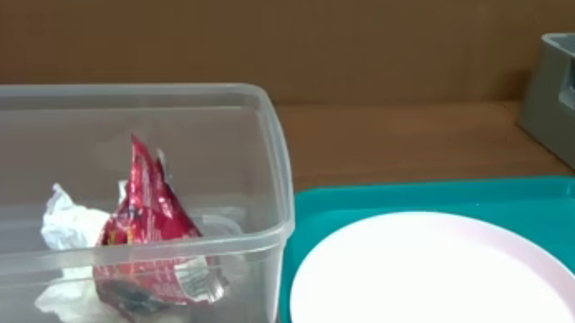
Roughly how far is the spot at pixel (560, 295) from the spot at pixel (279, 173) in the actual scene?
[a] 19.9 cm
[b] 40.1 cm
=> a
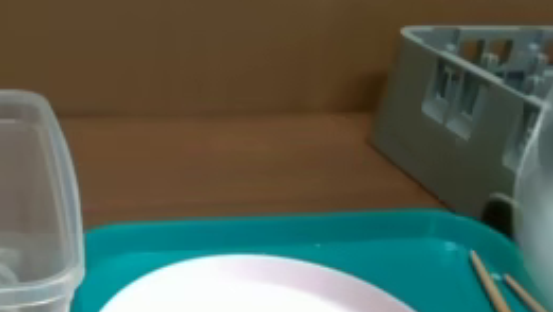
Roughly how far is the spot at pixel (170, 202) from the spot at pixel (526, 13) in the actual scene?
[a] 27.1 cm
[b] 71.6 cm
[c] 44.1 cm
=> c
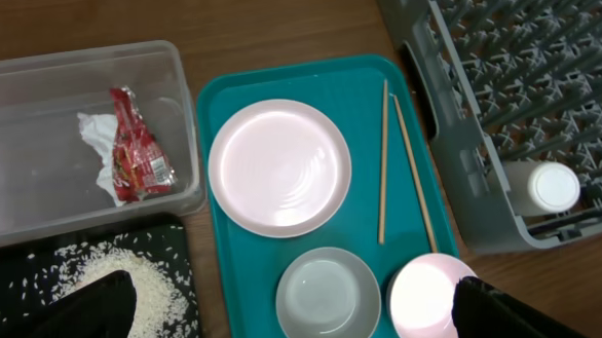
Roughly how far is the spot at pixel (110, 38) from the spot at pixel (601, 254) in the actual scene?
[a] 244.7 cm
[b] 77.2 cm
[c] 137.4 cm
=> b
